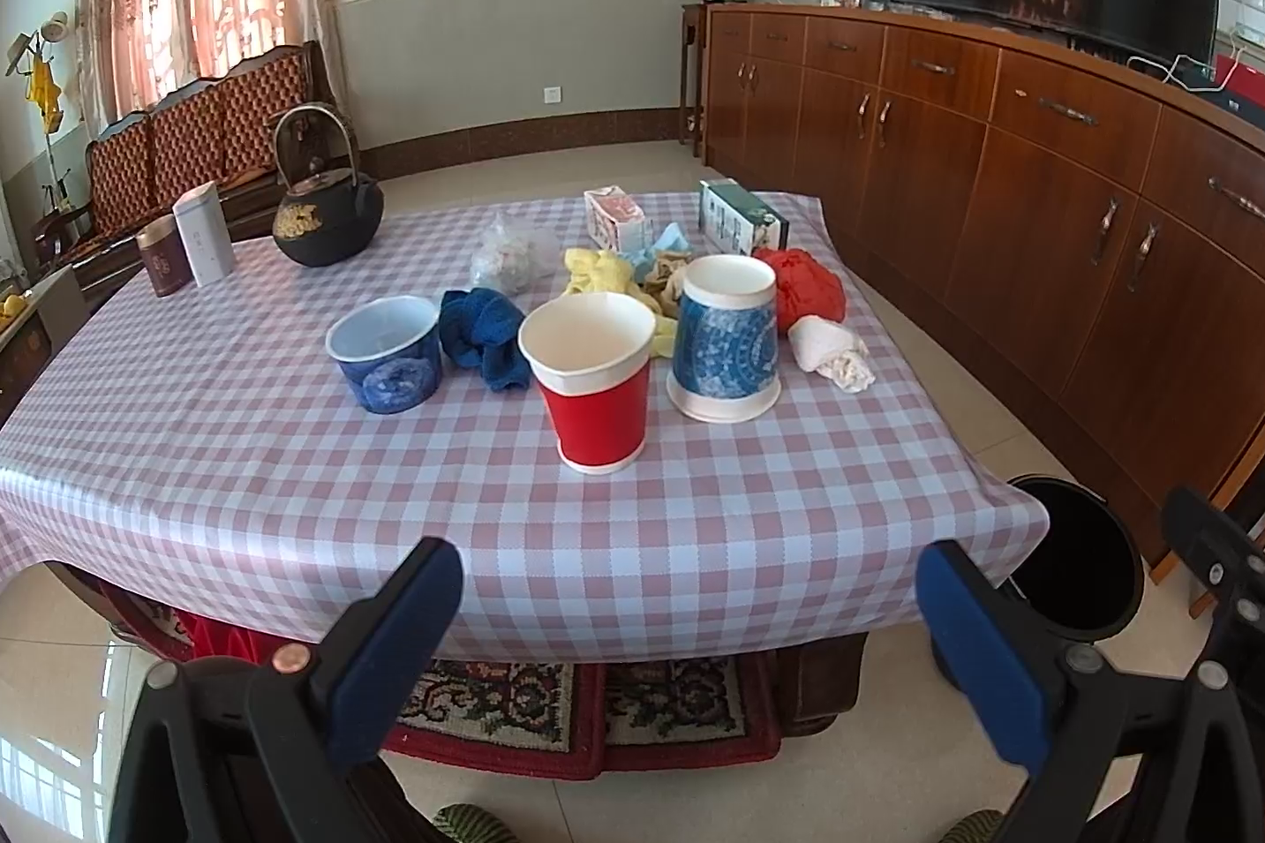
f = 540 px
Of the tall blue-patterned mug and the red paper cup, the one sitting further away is the tall blue-patterned mug.
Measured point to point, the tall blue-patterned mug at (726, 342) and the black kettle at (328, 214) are 48.0 cm apart.
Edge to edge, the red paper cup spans 5.5 cm.
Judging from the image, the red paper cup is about 9.7 cm long.
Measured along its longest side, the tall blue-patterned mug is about 10.0 cm.
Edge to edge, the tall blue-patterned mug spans 5.9 cm.
